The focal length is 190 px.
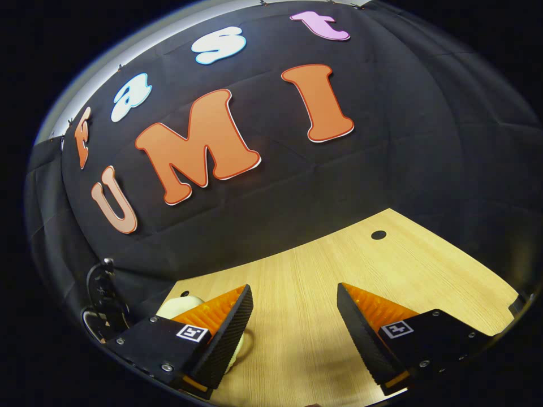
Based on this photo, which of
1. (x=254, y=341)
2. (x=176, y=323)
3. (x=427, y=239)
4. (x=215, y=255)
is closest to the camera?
(x=176, y=323)

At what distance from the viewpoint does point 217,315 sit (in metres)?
0.09

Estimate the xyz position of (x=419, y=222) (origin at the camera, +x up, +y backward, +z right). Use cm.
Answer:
(-9.6, -62.7, 68.6)

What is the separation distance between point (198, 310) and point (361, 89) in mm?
679

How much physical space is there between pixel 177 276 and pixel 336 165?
0.85 meters

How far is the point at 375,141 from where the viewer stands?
49.1 cm

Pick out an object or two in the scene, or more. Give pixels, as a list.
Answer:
- suitcase [177,305]

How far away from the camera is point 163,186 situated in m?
0.52

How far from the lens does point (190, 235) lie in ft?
1.99

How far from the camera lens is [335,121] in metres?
0.46

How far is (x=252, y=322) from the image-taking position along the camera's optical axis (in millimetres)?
400

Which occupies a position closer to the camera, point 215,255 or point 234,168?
point 234,168

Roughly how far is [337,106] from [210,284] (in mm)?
855

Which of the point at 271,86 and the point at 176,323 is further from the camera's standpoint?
the point at 271,86

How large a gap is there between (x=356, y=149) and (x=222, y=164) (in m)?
0.42

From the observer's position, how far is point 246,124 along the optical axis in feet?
1.52

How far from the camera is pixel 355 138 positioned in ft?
1.60

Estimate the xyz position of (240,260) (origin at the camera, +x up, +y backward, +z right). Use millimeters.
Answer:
(-254, -676, -129)
